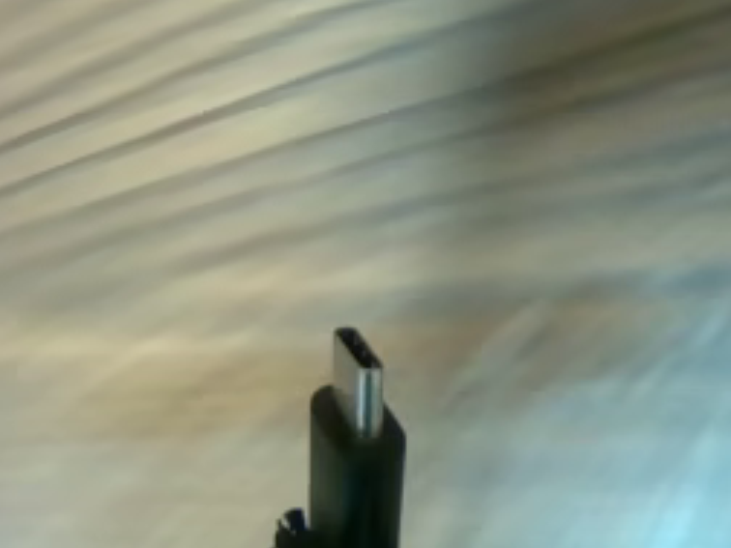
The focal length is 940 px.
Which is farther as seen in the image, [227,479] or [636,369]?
[227,479]

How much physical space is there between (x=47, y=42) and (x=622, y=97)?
3.67 inches

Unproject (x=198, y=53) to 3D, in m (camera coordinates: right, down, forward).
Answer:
(-0.026, -0.035, 0.147)

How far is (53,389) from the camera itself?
0.595 feet

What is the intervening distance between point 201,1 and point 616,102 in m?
0.064

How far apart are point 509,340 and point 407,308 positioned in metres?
0.017

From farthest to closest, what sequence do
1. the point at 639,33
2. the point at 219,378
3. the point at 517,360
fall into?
the point at 219,378 → the point at 517,360 → the point at 639,33

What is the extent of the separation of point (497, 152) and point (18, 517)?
0.128 metres

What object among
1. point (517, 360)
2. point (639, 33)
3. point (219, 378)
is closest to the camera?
point (639, 33)

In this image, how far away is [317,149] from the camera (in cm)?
14.6

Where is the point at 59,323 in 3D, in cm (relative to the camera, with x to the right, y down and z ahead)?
(-5.6, 0.9, 17.5)

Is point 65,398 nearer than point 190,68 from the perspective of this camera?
No

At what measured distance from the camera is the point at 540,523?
15.5cm

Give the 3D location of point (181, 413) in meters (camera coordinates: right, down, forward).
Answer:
(-0.033, 0.025, 0.173)

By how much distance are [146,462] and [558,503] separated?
78mm

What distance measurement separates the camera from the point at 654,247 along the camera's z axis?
0.133 m

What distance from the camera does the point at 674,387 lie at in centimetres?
13.9

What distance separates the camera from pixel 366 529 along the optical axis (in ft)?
0.287

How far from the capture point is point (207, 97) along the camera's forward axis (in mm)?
149

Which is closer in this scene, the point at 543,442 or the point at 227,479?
the point at 543,442

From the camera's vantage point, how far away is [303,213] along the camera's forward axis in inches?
5.92

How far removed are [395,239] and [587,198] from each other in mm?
30

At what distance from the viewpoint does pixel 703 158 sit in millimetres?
127
